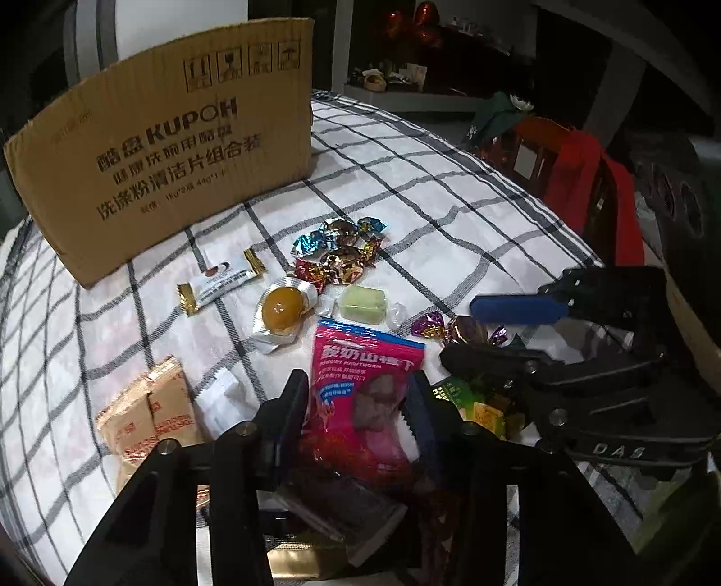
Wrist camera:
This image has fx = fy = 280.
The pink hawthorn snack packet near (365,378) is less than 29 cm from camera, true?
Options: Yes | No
Yes

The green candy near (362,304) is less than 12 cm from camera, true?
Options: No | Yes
No

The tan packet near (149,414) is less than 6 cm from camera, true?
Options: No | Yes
No

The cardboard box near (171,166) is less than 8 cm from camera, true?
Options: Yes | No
No

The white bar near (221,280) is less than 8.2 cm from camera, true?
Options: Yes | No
No

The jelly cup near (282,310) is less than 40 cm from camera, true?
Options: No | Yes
Yes

